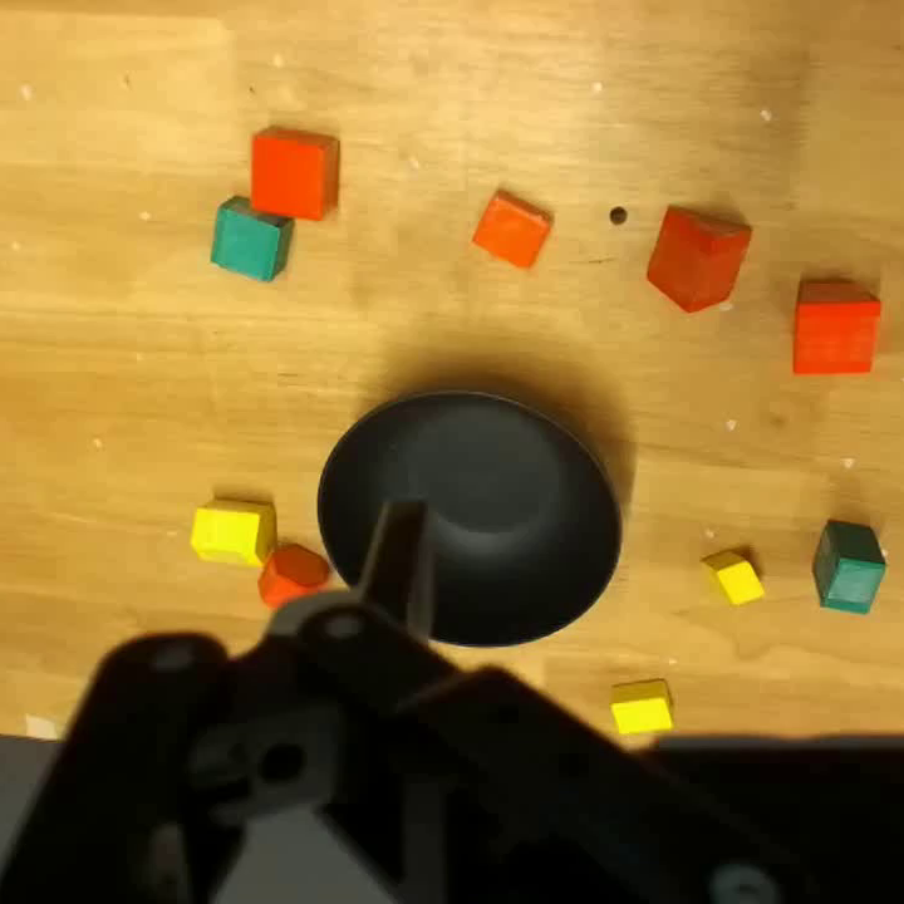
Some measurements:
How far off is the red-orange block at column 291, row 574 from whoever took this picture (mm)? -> 587 mm.
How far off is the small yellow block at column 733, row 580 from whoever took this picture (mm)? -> 561 mm.
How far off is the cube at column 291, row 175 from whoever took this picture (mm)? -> 463 mm.
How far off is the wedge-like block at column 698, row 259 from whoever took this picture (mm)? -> 452 mm.
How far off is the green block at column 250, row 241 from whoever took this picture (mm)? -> 486 mm.
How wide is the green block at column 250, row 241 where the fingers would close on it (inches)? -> 1.6 in.
